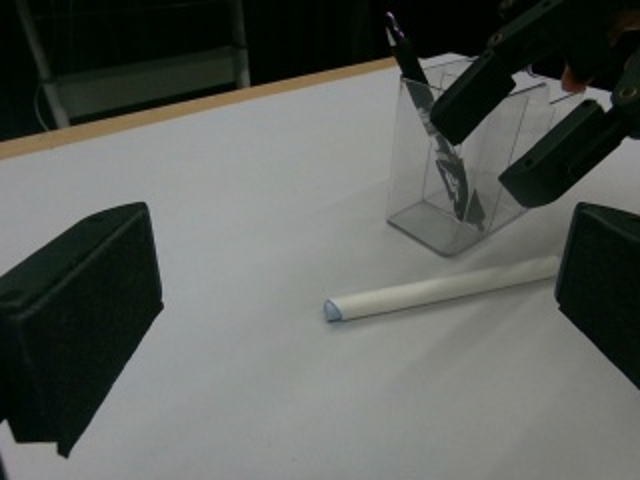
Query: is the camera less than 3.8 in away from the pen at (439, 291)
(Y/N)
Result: N
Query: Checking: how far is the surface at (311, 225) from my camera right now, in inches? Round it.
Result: Approx. 12 in
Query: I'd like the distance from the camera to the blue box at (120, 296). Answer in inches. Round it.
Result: The camera can't see the blue box from here.
